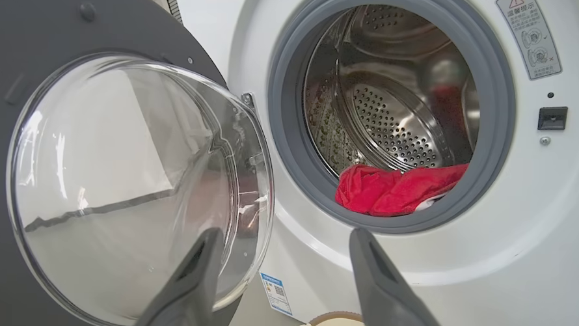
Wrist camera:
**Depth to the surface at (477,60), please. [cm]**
34.1

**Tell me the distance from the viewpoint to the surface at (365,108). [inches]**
33.4

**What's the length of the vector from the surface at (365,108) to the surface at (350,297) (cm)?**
48.5

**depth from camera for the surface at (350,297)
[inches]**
21.9

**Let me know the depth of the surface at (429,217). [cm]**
43.1

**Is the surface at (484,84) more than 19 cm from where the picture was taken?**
Yes.

